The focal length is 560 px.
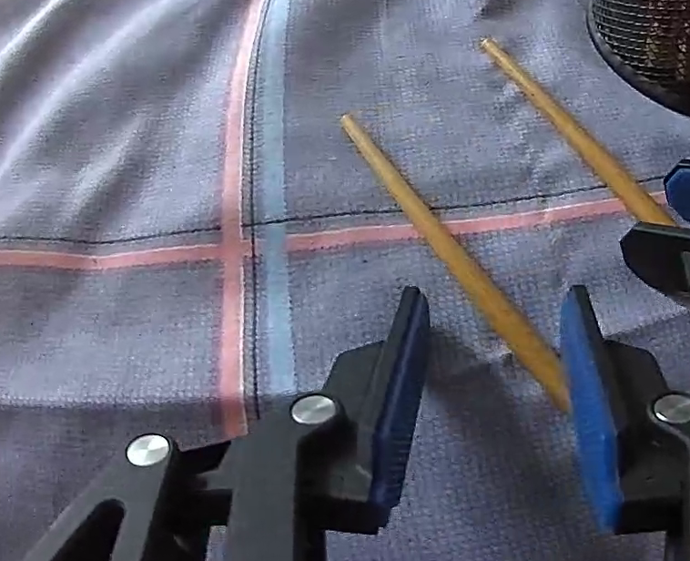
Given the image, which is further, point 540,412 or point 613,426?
point 540,412

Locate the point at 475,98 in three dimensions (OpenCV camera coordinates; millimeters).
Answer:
(38, -54, 156)

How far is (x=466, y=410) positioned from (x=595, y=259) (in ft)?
0.166

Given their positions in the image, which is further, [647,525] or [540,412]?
[540,412]

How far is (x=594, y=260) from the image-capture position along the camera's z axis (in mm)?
131

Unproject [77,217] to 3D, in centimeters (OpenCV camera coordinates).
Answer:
(-8.1, -1.4, 15.3)

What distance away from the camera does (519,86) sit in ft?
0.512

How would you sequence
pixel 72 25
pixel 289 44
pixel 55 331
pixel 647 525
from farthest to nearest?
pixel 72 25 > pixel 289 44 > pixel 55 331 > pixel 647 525

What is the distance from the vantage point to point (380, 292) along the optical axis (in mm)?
135

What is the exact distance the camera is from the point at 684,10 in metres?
0.121

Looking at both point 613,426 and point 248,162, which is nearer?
point 613,426

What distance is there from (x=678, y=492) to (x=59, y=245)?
15.8 cm

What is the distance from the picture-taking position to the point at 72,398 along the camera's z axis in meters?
0.130

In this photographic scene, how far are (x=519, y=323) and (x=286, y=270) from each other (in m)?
0.058

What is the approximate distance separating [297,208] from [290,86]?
4.3cm

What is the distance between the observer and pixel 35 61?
18.7 cm

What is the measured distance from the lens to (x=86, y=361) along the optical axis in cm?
13.4

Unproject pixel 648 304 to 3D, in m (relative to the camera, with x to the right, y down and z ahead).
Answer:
(0.073, 0.008, 0.124)

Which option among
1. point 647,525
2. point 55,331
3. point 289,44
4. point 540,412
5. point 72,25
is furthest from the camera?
point 72,25

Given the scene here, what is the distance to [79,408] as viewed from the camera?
12.9cm

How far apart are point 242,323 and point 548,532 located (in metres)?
0.084

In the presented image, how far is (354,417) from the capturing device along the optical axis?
8.8 centimetres

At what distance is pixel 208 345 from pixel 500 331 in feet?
0.227
